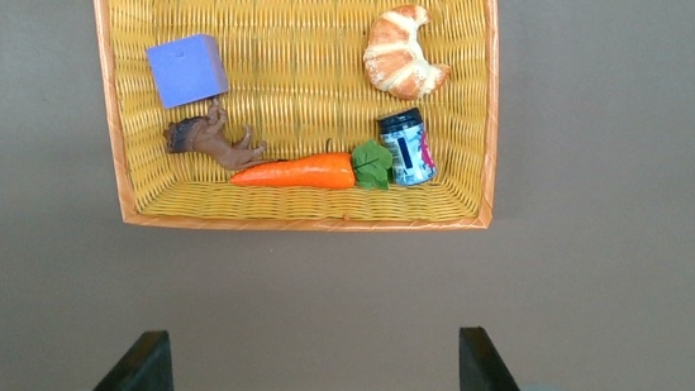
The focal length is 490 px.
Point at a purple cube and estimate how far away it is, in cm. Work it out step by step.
Position in the image: (187, 67)
Endpoints: (155, 79), (219, 60)
Apparent size = √((219 − 155)² + (79 − 60)²) = 67 px
Physical size ≈ 6.6 cm
Depth = focal length × physical size / apparent size = 490 × 6.6 / 67 = 48.3 cm
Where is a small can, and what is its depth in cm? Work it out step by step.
Position in the image: (404, 137)
Endpoints: (397, 114), (418, 184)
Apparent size = √((418 − 397)² + (184 − 114)²) = 73 px
Physical size ≈ 7.7 cm
Depth = focal length × physical size / apparent size = 490 × 7.7 / 73 = 51.7 cm
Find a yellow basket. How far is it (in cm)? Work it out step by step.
Position in the image: (289, 9)
Endpoints: (104, 86), (496, 86)
Apparent size = 496 − 104 = 392 px
Physical size ≈ 38.8 cm
Depth = focal length × physical size / apparent size = 490 × 38.8 / 392 = 48.5 cm
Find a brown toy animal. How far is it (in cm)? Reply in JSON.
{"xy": [199, 133], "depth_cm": 53.1}
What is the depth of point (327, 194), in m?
0.545
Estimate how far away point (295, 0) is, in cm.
53.3
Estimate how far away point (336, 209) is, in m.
0.530
